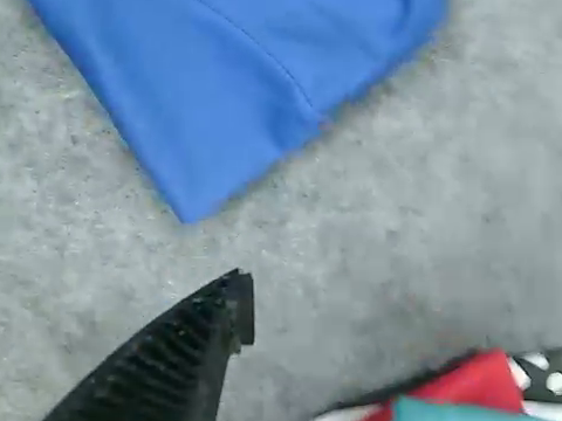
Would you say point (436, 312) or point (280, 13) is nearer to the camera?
point (280, 13)

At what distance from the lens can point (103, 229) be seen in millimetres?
227

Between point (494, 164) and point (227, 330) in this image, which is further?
point (494, 164)

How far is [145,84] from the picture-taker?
20.4cm

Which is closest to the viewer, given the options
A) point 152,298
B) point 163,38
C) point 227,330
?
point 227,330

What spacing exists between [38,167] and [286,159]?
3.93 inches

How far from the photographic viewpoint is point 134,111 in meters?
0.206

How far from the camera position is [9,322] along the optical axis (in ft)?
0.783

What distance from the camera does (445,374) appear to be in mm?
250

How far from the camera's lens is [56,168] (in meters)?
0.216

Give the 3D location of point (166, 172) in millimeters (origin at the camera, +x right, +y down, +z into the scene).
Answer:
(-46, -15, 214)

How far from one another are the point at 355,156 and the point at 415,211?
3.8 cm

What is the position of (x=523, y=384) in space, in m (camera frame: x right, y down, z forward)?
(0.120, 0.086, 0.262)

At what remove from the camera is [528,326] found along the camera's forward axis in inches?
10.39

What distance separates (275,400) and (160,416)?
0.626 feet

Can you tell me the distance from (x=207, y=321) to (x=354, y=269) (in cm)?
13.9

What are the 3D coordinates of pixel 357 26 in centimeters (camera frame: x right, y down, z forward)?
(2.9, -7.1, 20.5)

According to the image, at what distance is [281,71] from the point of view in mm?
207

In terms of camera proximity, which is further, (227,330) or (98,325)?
(98,325)

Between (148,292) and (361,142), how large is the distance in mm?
115

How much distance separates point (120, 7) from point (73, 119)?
4.7 cm

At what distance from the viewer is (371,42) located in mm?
206

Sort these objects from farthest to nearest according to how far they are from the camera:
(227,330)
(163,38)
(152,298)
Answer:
(152,298), (163,38), (227,330)
